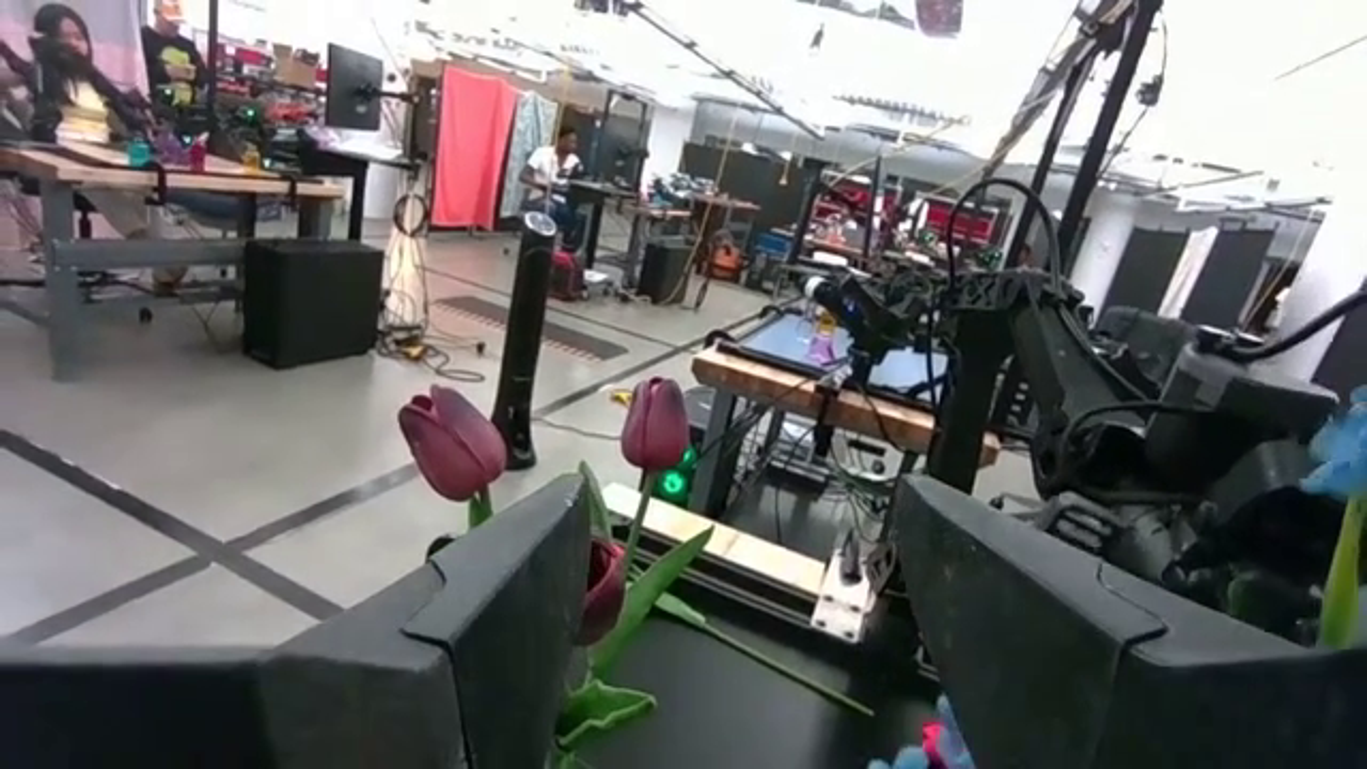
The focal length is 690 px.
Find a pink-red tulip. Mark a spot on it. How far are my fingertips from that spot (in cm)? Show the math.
Where the fingertips would meet: at (752, 511), depth ≈ 11.0 cm
Pink-red tulip: at (656, 415), depth ≈ 33.5 cm
Ahead = object depth − fingertip depth = 33.5 − 11.0 = 22.5 cm
Right of the fingertips ≈ -2.5 cm
Down from the fingertips ≈ -0.7 cm
Distance = √(ahead² + right² + down²) = √(22.5² + (-2.5)² + (-0.7)²) = 22.6 cm
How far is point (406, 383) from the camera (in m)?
3.362
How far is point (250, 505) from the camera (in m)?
2.165
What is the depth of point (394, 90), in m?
4.177
